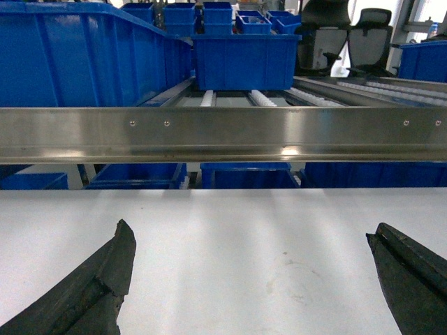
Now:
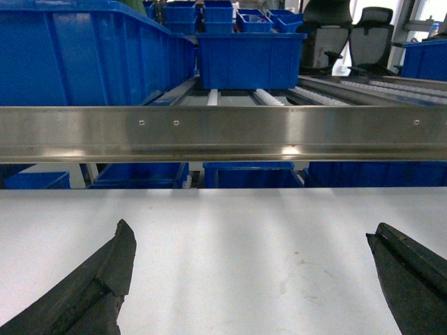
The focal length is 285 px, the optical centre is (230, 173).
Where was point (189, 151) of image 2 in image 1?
[180, 152]
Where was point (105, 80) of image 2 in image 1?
[97, 81]
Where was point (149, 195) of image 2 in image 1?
[140, 195]
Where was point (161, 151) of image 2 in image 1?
[153, 152]
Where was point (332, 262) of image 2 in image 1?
[321, 262]
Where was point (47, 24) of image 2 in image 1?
[38, 25]
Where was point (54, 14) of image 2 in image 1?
[44, 16]
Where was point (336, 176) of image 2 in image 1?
[332, 177]
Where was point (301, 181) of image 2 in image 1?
[297, 181]
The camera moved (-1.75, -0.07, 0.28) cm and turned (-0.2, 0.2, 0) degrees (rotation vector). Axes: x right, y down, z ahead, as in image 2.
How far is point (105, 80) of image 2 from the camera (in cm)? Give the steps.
Same point in image 1: (97, 81)
Lens distortion: small
Corrected for the turn = (97, 81) rotated by (0.2, -0.2, 0) degrees = (96, 80)
Disparity in x = 96 - 105 = -9 px, too small to triangulate
Depth: about 45.7 cm
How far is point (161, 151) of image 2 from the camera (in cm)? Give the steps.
Same point in image 1: (153, 152)
Lens distortion: small
Corrected for the turn = (153, 152) rotated by (0.2, -0.2, 0) degrees = (152, 151)
Disparity in x = 152 - 161 = -9 px, too small to triangulate
Depth: about 49.7 cm
